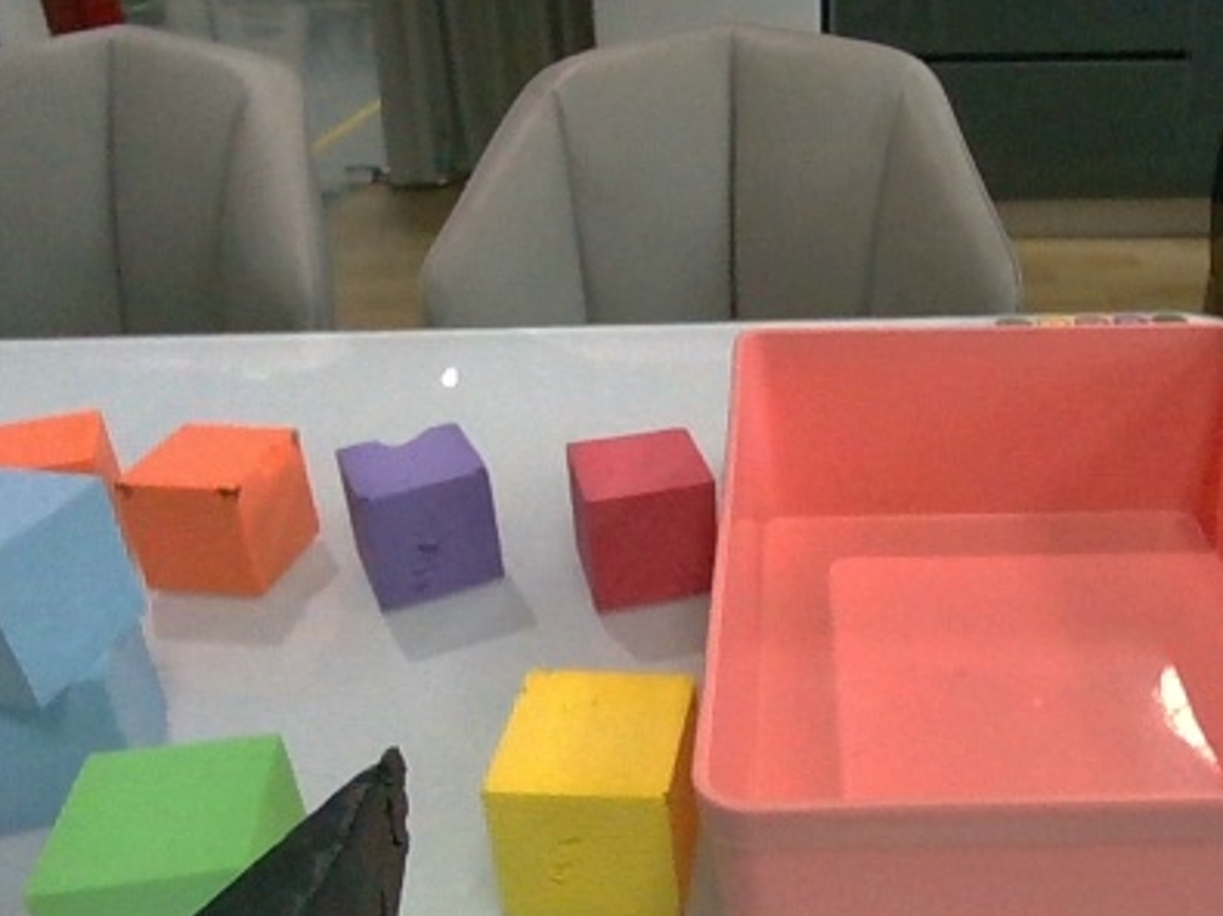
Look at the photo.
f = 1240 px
Taking the pink bin located at (x=1091, y=682) as the reference point, is the purple cube located at (x=425, y=512) to the right or to the left in the picture?
A) left
B) right
=> A)
Does the purple cube located at (x=425, y=512) have a width below 6 inches?
A) Yes
B) No
=> A)
vertically in the picture, does the pink bin located at (x=1091, y=682) go down or up to reach the purple cube located at (x=425, y=512)?
A) up
B) down
=> A)
